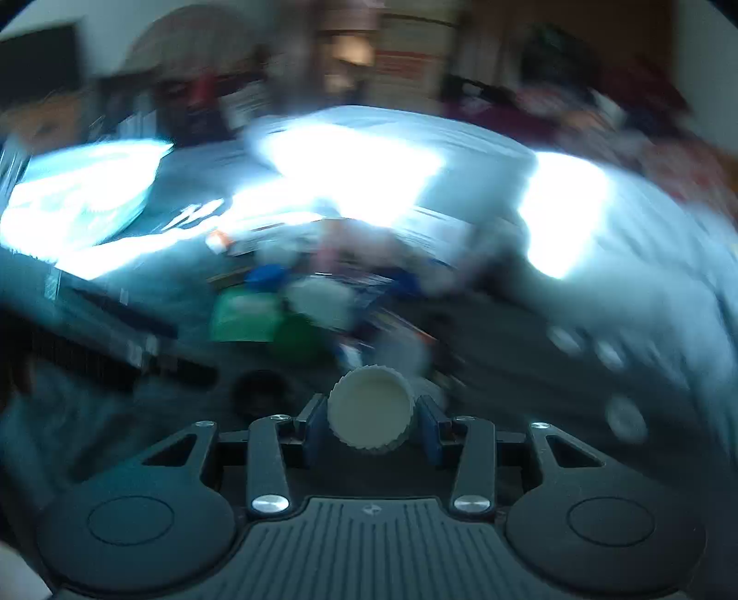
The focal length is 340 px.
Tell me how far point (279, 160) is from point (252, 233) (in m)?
0.374

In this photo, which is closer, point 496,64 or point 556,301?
point 556,301

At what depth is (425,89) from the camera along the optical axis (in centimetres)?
145.5

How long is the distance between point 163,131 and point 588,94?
7.676 ft

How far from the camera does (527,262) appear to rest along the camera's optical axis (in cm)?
34.6

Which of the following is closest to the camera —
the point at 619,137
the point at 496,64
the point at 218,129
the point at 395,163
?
the point at 395,163

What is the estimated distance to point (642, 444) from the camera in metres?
0.212

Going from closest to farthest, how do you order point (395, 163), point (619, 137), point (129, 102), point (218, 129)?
point (395, 163) < point (619, 137) < point (129, 102) < point (218, 129)

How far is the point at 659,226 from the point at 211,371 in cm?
50.9

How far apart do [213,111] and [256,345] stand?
89.05 inches

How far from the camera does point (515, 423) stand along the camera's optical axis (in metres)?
0.232

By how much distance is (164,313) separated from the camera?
28.0 cm

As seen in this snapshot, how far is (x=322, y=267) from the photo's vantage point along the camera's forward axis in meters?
0.323

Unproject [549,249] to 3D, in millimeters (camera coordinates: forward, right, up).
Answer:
(340, 195, 75)

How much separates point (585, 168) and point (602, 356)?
0.248 m

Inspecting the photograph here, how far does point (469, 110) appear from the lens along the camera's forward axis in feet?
4.546

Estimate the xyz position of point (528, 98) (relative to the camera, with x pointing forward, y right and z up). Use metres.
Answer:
(1.271, 0.745, 1.041)

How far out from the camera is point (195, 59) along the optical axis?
1.578m

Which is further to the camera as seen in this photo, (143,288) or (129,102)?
(129,102)

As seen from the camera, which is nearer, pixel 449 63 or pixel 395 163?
pixel 395 163

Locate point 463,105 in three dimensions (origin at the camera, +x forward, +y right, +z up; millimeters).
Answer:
(1395, 440, 1023)

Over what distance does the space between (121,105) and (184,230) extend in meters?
1.753

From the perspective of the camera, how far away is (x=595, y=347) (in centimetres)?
31.4
